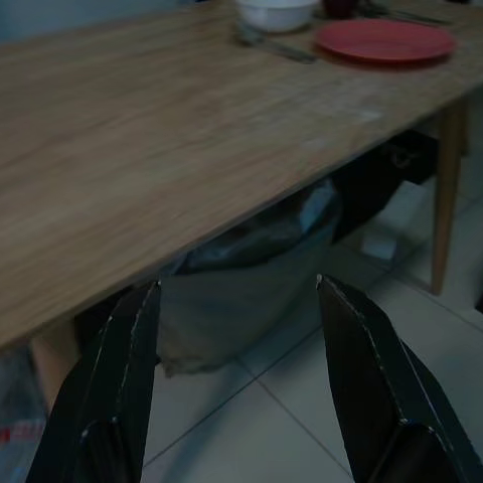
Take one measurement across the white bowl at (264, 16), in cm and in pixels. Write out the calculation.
True span ≈ 12.3 cm
Edge pixels: (240, 16), (311, 16)
Span in pixels = 311 − 240 = 71 px
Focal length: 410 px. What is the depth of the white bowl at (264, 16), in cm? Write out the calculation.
Distance from the camera = focal length × true span ÷ span in pixels = 410 × 12.3 ÷ 71 = 71.0 cm
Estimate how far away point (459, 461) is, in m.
0.060
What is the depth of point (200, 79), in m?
0.526
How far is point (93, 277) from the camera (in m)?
0.258
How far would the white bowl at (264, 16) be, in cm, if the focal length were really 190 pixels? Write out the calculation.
Distance from the camera = focal length × true span ÷ span in pixels = 190 × 12.3 ÷ 71 = 32.9 cm
